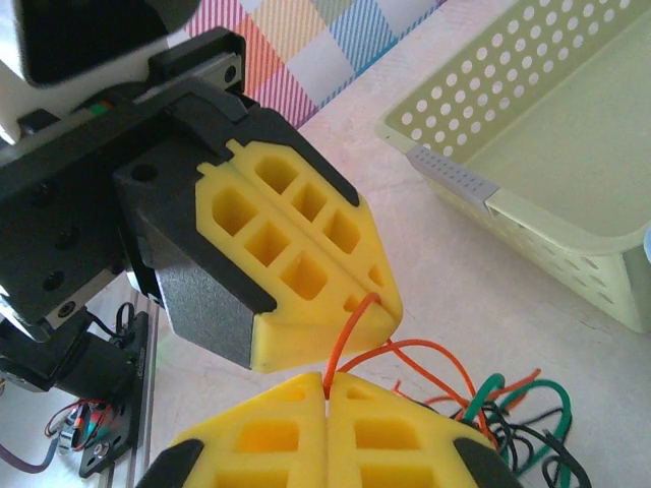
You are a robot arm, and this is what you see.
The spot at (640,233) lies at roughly 137 millimetres from the camera.
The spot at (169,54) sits 118 millimetres from the camera.
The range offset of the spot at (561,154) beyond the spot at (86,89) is 177 millimetres.
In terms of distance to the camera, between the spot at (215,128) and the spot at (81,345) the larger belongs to the spot at (81,345).
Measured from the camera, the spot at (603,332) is 200 millimetres away.
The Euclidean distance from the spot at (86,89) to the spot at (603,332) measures 242 millimetres.
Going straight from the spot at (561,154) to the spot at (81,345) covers 462 millimetres.
